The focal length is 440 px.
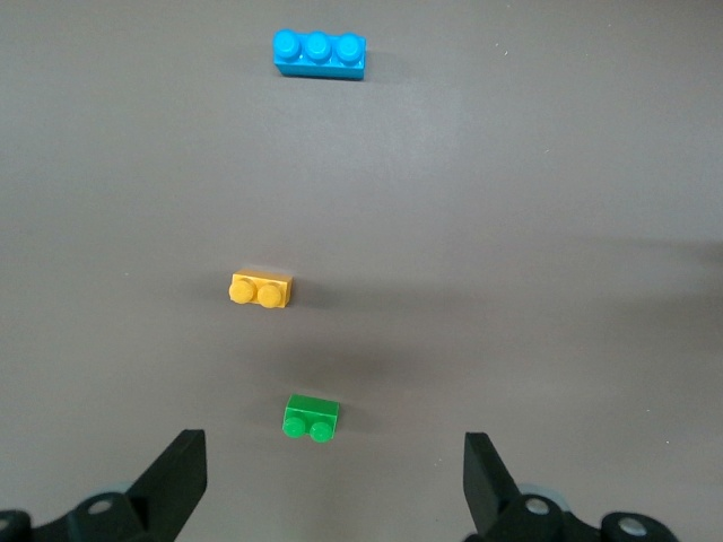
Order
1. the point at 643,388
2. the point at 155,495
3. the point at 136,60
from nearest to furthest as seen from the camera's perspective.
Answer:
1. the point at 155,495
2. the point at 136,60
3. the point at 643,388

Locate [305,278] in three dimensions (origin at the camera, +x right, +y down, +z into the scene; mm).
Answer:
(-72, 3, 533)

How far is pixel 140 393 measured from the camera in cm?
55.8

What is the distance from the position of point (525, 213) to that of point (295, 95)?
302 mm

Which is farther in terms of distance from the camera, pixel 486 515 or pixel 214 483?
pixel 214 483

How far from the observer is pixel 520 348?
21.64 inches

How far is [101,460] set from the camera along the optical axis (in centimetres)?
57.5

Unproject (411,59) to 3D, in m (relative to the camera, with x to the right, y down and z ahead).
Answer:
(0.053, -0.244, 0.489)

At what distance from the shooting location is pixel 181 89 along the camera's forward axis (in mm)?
493

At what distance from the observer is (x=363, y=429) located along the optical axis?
568 mm

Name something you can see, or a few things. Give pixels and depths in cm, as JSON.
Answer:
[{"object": "green brick", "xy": [311, 417], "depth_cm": 52.5}]

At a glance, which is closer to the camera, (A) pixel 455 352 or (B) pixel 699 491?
(A) pixel 455 352

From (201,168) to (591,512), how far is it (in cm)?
67.6

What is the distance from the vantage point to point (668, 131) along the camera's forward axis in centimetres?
50.4

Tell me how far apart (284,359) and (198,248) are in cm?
17.1

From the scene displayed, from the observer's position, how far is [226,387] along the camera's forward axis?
557 mm

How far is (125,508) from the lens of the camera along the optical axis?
0.104m

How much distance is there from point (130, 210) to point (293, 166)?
0.201 meters
